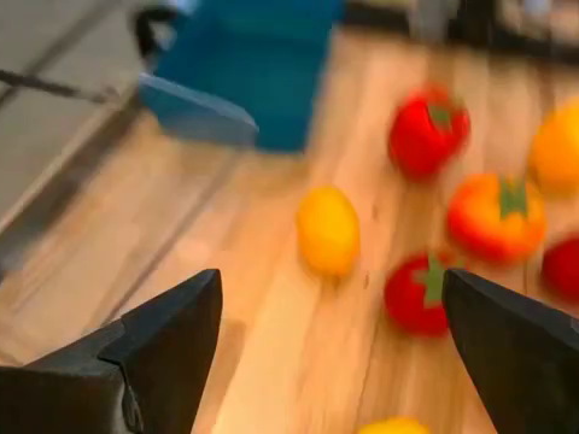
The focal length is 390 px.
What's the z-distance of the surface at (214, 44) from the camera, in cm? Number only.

55.7

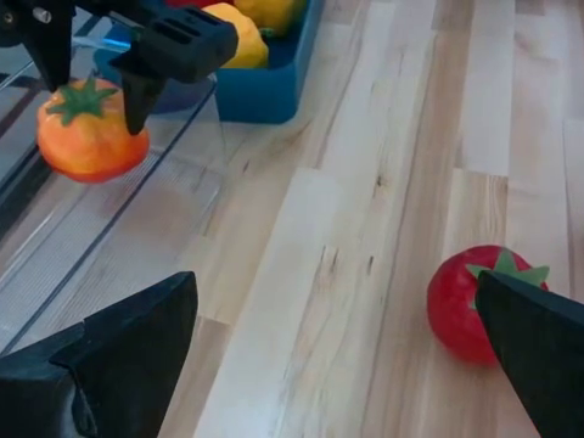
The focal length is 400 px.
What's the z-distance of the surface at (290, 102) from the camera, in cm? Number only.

35.7

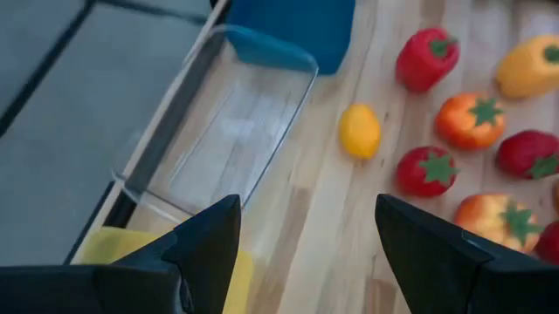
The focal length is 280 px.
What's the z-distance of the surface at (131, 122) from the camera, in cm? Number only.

140.0

